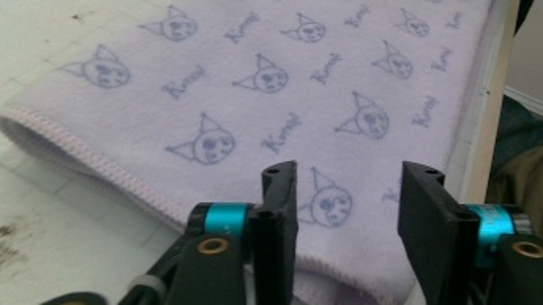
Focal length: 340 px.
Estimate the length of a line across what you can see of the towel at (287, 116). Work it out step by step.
Real size ≈ 19.0 cm
Opposite edges: (80, 57), (446, 161)
Apparent size = √((446 − 80)² + (161 − 57)²) = 380 px
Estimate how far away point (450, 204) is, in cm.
7.9
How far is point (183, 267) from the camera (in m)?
0.063
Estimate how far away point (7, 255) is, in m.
0.131
